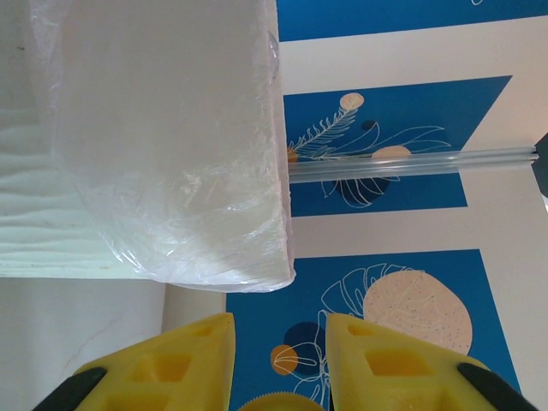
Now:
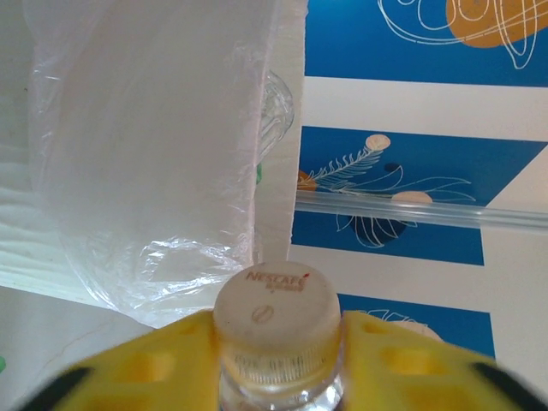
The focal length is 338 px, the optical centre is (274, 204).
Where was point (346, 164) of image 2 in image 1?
[324, 129]
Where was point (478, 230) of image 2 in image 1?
[457, 174]
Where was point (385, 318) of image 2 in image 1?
[384, 272]
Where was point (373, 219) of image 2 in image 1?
[357, 180]
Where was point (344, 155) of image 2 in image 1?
[321, 120]
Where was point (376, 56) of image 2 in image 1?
[339, 11]
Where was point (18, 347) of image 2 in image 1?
[34, 352]
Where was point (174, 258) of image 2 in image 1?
[206, 185]
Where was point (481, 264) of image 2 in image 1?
[465, 205]
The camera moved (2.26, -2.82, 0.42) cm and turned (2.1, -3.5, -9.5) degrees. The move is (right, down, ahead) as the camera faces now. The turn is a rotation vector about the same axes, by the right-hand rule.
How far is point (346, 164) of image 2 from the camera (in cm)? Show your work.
Same point in image 1: (324, 129)
Lens distortion: small
With the camera's turn undone = (324, 129) rotated by (-2.1, 3.5, 9.5) degrees = (356, 152)
Disparity in y = 152 - 164 = -12 px
Pixels from centre = 152 - 204 = -52 px
Depth = (focal length * move down - pixels from centre * move ahead) / disparity = (338 * (-2.82) - (-52) * 0.42) / (-12) = (-953.16 - (-21.84)) / (-12) = -931.32 / (-12) = 77.6 cm
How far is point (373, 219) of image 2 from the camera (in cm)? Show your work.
Same point in image 1: (357, 180)
Lens distortion: small
With the camera's turn undone = (357, 180) rotated by (-2.1, 3.5, 9.5) degrees = (381, 208)
Disparity in y = 208 - 219 = -11 px
Pixels from centre = 208 - 204 = 4 px
Depth = (focal length * move down - pixels from centre * move ahead) / disparity = (338 * (-2.82) - 4 * 0.42) / (-11) = (-953.16 - 1.68) / (-11) = -954.84 / (-11) = 86.8 cm
